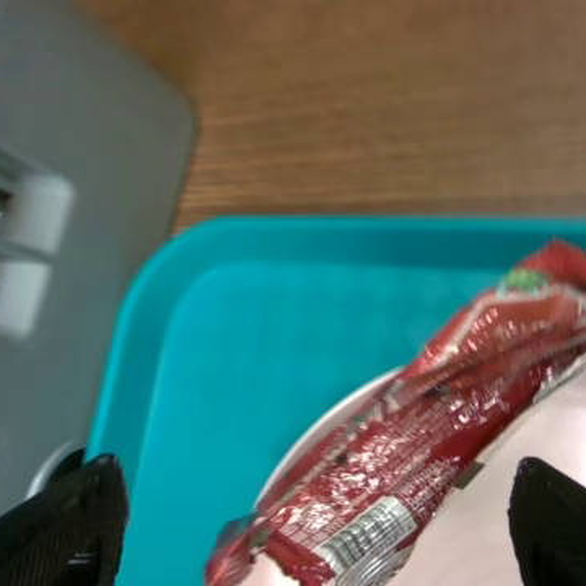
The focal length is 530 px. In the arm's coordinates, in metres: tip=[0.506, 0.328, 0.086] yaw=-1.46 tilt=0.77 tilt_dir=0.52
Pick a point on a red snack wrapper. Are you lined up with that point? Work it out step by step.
Red snack wrapper: at (350, 503)
Where the gripper would land if it went straight down: (378, 470)
Gap right in the image ~ -0.008 m
Gap up in the image ~ -0.009 m
Image right, in the arm's axes = (cos(yaw), sin(yaw)) = (cos(-1.46), sin(-1.46)) = (0.111, -0.994)
Image up, in the arm's axes = (-sin(yaw), cos(yaw)) = (0.994, 0.111)
Move = gap right * image right + gap up * image up = -0.008 * (0.111, -0.994) + (-0.009) * (0.994, 0.111) = (-0.010, 0.007) m
Goal = tip + move = (0.506, 0.328) + (-0.010, 0.007) = (0.496, 0.335) m
Distance to move = sqrt((-0.010)**2 + 0.007**2) = 0.012 m
Lined up (within 0.02 m)? 0.012 < 0.02, so yes
